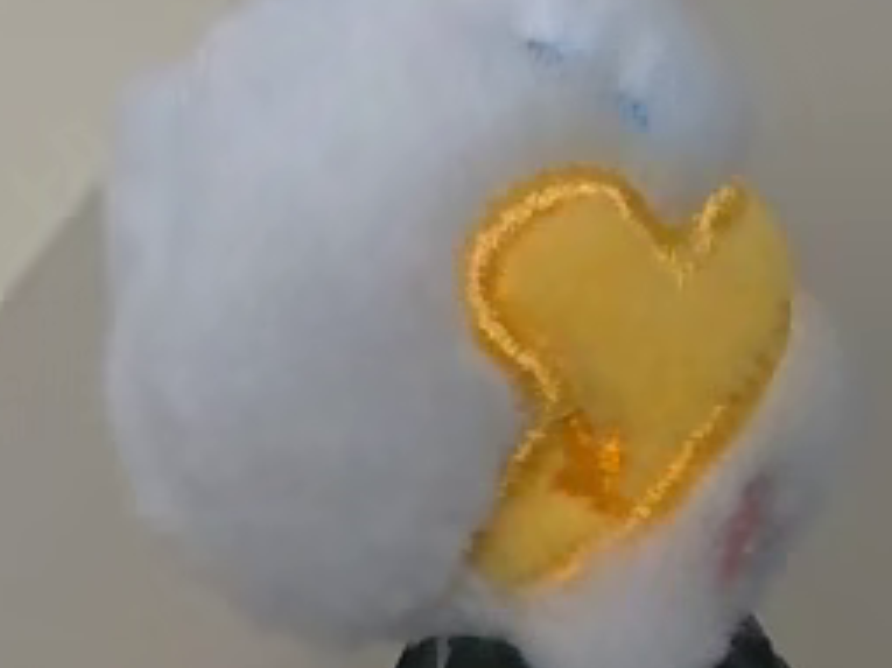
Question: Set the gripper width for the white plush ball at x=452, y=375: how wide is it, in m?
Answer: ~0.047m

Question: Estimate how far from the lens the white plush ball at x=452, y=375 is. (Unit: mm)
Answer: ~76mm

